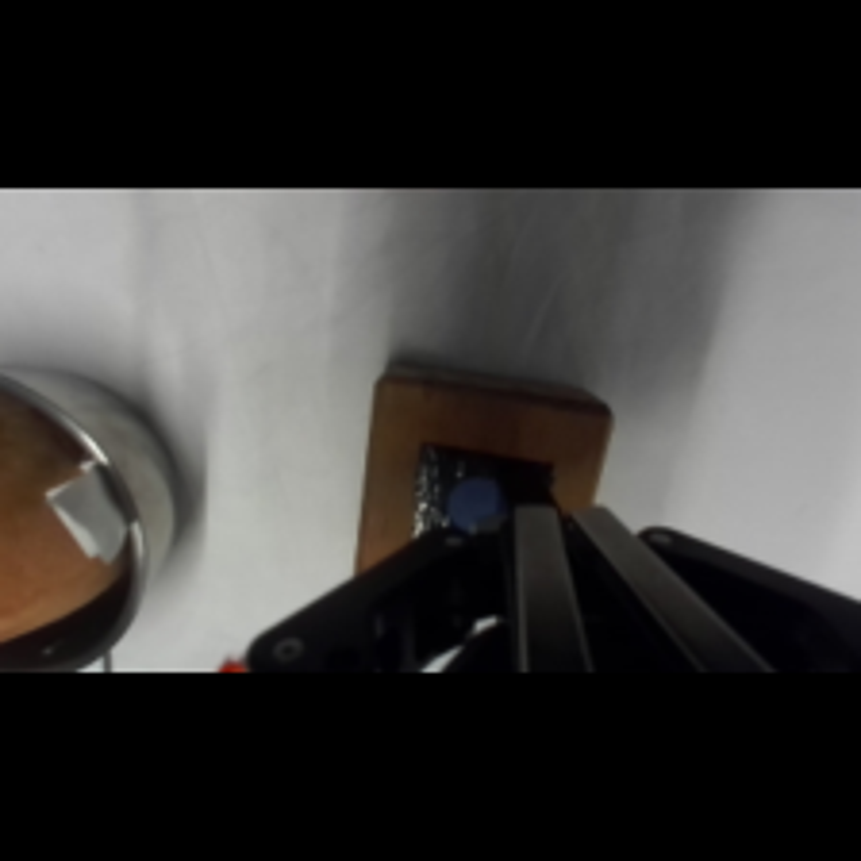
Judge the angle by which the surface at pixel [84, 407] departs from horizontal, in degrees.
76
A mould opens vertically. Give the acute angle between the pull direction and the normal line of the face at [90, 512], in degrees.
81
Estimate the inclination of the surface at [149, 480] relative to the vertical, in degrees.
17
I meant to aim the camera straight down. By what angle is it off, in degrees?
14
